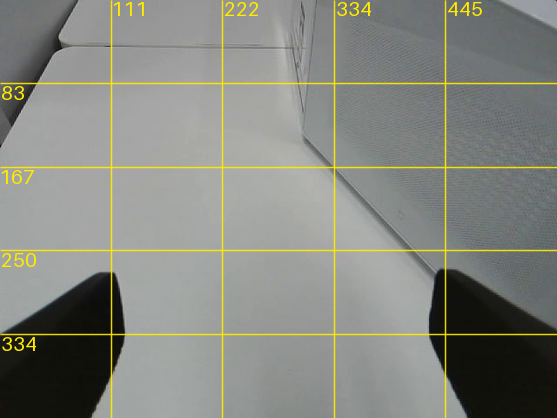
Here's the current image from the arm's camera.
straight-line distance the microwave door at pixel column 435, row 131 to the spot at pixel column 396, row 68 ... 6.2cm
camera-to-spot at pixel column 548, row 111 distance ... 25.8cm
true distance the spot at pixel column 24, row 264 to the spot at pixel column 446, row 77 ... 40.6cm
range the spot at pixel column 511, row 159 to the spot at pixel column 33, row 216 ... 44.5cm
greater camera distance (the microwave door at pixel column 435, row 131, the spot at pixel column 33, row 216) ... the spot at pixel column 33, row 216
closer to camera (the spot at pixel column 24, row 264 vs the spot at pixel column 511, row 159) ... the spot at pixel column 511, row 159
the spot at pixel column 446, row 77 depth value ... 31.6cm
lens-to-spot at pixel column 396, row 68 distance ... 35.8cm
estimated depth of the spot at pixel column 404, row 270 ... 41.4cm
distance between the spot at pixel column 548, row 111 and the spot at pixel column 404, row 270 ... 20.3cm
